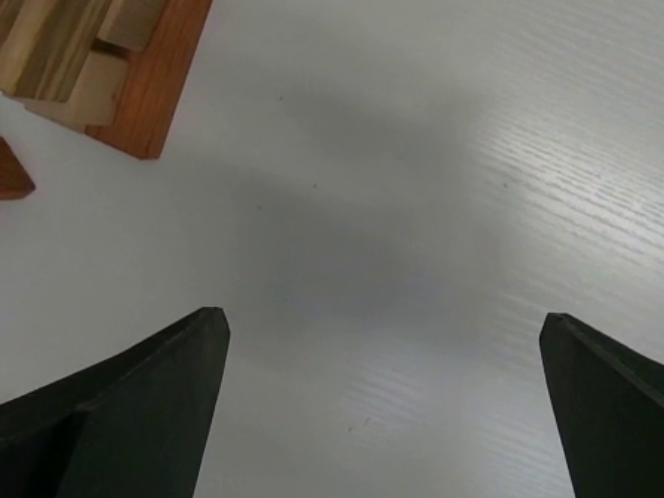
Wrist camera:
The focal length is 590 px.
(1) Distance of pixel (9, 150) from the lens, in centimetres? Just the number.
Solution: 29
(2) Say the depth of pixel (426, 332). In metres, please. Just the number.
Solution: 0.27
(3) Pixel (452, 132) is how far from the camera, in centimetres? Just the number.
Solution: 25
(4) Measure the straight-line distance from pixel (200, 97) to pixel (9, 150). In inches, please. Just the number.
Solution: 4
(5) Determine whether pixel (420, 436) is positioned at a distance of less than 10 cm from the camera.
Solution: No.
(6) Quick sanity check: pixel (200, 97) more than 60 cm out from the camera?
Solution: No.
